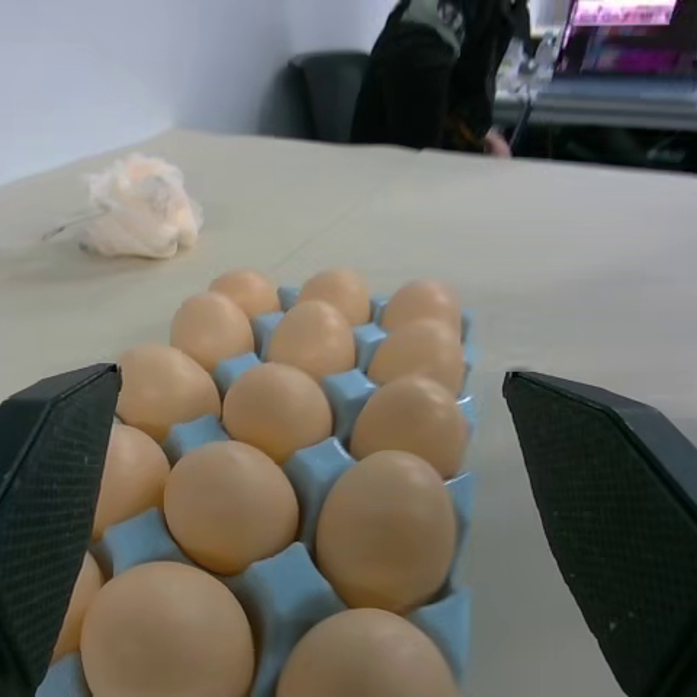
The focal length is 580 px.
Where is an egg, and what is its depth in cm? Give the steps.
Location: (166, 632)
Endpoints: (83, 629), (250, 629)
Span in the image = 250 - 83 = 167 px
Actual span ≈ 4.0 cm
Distance = focal length * actual span / span in the image = 580 * 4.0 / 167 = 13.9 cm
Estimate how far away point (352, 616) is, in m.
0.139
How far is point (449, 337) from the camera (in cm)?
23.9
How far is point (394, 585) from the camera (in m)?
0.155
